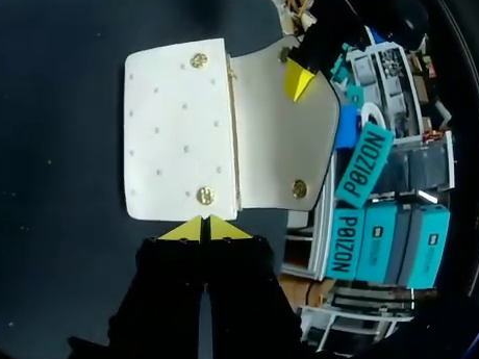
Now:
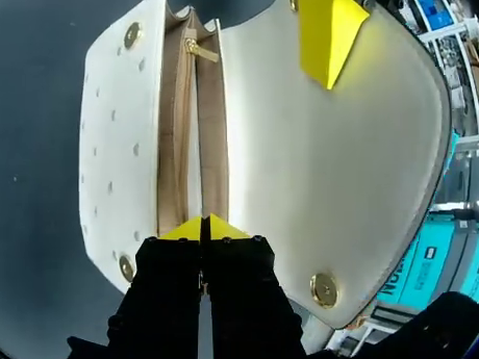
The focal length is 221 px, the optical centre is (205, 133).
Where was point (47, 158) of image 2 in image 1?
[81, 143]
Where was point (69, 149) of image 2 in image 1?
[101, 135]
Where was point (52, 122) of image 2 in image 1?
[86, 112]
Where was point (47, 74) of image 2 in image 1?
[80, 71]
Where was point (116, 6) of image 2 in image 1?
[133, 21]
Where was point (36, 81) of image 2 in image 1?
[70, 77]
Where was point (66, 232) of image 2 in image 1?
[96, 208]
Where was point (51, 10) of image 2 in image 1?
[79, 15]
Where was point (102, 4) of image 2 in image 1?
[122, 18]
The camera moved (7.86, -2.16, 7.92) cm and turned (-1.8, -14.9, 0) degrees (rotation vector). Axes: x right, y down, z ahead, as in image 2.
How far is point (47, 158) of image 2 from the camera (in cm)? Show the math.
Same point in image 1: (81, 143)
Lens distortion: too large to triangulate
Depth ≈ 18.1 cm
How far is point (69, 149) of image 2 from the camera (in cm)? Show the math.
Same point in image 1: (101, 135)
Lens distortion: too large to triangulate
Depth ≈ 19.3 cm
